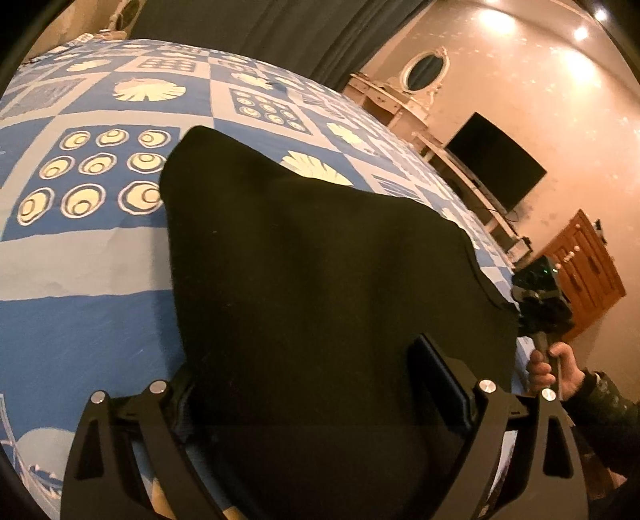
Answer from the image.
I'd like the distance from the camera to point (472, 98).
Around 1609 mm.
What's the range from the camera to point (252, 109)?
It's roughly 330 mm from the lens.
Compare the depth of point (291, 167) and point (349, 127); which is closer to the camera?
That would be point (291, 167).
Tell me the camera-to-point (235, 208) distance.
Depth: 106 mm.
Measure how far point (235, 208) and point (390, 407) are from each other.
I'd say 111 mm.
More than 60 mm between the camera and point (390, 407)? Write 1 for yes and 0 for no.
1
